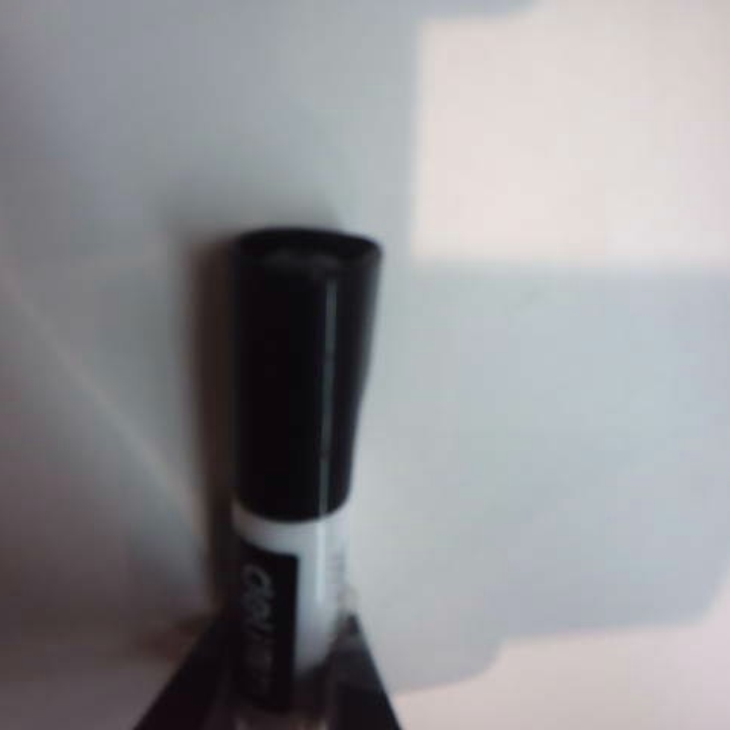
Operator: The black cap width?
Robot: About 14mm, judging by the image.
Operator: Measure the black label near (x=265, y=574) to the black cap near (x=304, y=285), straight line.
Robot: approx 38mm
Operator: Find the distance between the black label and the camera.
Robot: The camera is 84mm from the black label.
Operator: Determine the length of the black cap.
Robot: I'd guess 33mm.
